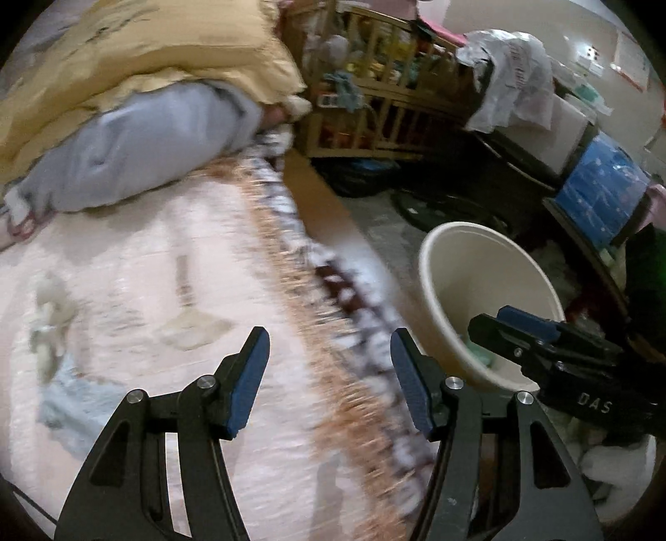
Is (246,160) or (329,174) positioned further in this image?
(329,174)

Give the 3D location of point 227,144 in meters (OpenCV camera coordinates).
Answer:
(-0.139, -0.175, 0.301)

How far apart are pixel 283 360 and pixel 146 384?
11.8 centimetres

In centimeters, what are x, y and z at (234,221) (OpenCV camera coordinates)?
(-10.0, -5.4, 25.6)

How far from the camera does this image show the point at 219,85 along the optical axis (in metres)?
0.245

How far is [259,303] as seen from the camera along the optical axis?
0.212m

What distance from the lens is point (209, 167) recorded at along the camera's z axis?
304mm

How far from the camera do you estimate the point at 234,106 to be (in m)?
0.268

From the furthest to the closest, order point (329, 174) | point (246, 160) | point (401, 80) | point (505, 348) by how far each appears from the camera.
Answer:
point (329, 174)
point (401, 80)
point (246, 160)
point (505, 348)

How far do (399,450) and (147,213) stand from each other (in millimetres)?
369

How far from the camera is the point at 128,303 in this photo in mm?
193

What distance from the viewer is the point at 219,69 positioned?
9.24 inches

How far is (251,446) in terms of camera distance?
0.439ft

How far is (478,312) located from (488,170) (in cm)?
100.7

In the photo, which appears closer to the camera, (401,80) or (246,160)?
(246,160)

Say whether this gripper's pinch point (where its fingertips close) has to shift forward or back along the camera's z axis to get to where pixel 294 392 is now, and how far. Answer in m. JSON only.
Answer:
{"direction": "forward", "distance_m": 0.031}

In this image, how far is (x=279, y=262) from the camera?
23.2 cm

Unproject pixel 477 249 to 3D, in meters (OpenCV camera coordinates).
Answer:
(0.250, -0.038, 0.381)

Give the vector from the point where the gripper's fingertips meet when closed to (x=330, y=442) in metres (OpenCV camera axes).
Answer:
(0.001, 0.078, 0.012)

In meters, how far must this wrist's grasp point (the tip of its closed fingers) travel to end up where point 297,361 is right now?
0.061

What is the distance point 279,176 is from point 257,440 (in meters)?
0.316

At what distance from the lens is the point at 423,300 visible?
25.5 cm

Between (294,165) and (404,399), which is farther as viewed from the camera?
(294,165)

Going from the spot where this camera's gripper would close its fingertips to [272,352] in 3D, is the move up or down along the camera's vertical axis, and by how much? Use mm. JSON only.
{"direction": "down", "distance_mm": 25}

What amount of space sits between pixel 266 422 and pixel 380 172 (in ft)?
3.629

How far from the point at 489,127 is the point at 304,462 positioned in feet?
3.467

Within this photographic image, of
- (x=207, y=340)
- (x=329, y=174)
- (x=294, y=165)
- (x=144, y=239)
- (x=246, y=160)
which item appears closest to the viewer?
(x=207, y=340)
